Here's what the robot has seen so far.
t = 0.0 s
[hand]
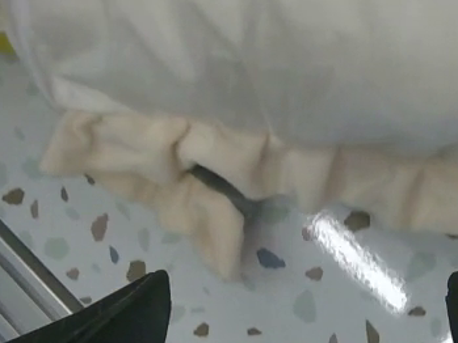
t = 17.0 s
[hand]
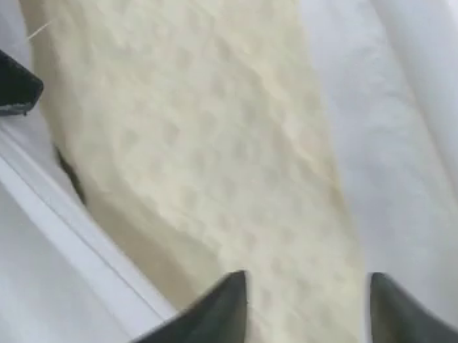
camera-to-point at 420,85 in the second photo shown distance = 17.8 centimeters
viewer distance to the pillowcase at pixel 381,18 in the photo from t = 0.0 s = 19.4 centimeters
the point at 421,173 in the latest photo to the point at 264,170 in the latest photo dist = 6.0 centimeters
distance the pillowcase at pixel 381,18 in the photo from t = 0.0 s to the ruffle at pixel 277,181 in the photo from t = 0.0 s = 11.9 centimeters
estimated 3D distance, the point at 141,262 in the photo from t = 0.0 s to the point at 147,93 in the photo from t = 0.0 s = 13.5 centimeters
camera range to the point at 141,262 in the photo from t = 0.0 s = 35.9 centimeters
